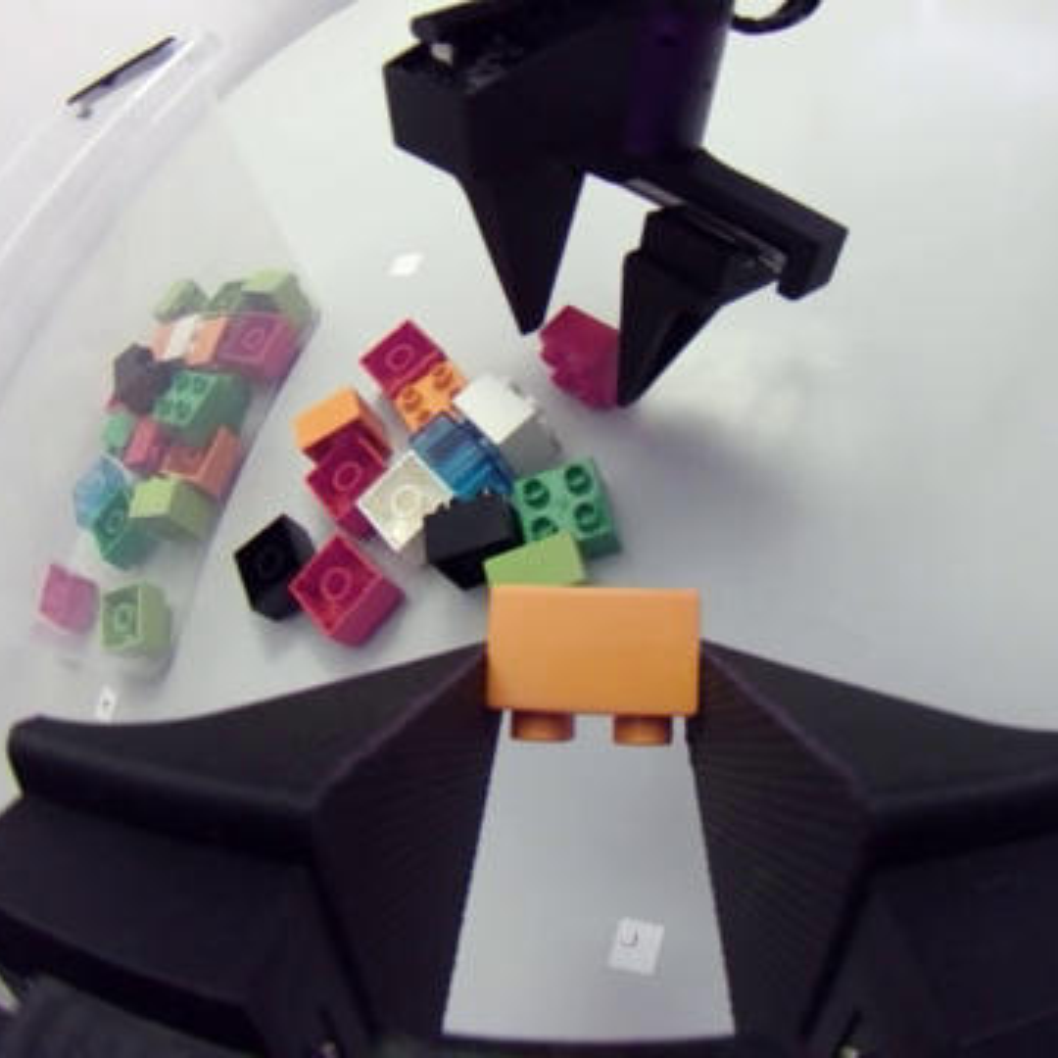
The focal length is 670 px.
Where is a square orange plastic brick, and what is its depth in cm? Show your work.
Location: (595, 648)
Opposite edges: (591, 713), (596, 590)
Span in the image = sqrt((596 - 591)^2 + (713 - 590)^2) = 123 px
Real span: about 1.9 cm
Distance = focal length * real span / span in the image = 670 * 1.9 / 123 = 10.3 cm
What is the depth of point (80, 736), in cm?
3.8
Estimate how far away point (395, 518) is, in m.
0.25
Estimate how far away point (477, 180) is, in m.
0.15
